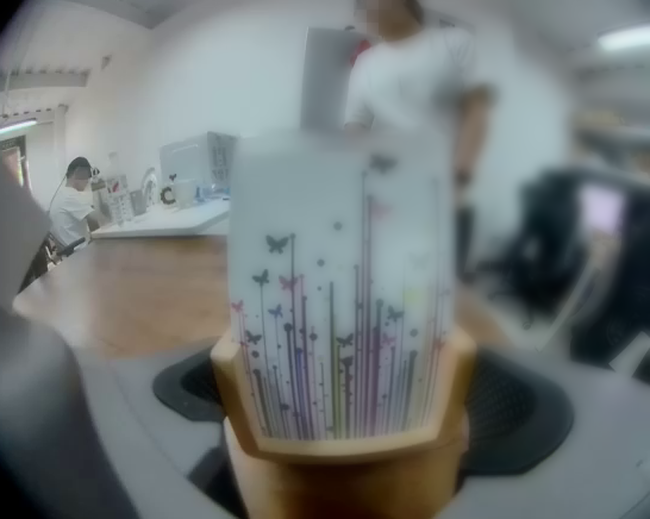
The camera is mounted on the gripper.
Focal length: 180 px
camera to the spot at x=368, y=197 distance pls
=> 7.3 cm
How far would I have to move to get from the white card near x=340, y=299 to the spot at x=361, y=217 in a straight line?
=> 3.6 cm
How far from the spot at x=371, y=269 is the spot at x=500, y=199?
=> 185.6 cm
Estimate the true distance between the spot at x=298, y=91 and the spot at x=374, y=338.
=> 157.5 cm
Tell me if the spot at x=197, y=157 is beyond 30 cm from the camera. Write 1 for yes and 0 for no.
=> 1
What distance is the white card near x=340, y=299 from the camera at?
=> 7.6 cm
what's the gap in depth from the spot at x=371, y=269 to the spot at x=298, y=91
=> 93.5 cm
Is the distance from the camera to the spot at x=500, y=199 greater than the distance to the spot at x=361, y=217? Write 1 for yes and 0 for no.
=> 1
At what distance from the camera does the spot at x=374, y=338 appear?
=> 7.6 cm
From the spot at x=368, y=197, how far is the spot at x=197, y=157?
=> 83.9 cm
